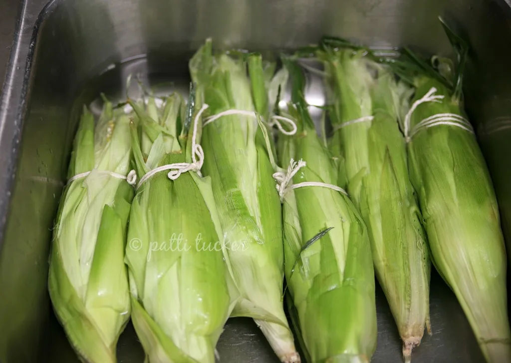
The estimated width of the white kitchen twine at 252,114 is 0.3 centimetres.
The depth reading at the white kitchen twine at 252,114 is 46.8 centimetres.
